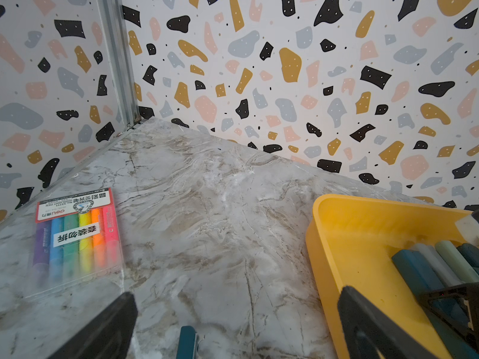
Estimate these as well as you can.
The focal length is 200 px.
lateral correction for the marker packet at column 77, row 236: Left.
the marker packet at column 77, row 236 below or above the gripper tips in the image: Above.
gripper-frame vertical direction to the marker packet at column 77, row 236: Down.
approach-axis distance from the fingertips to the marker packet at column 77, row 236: 141 millimeters.
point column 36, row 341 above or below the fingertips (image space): Below.
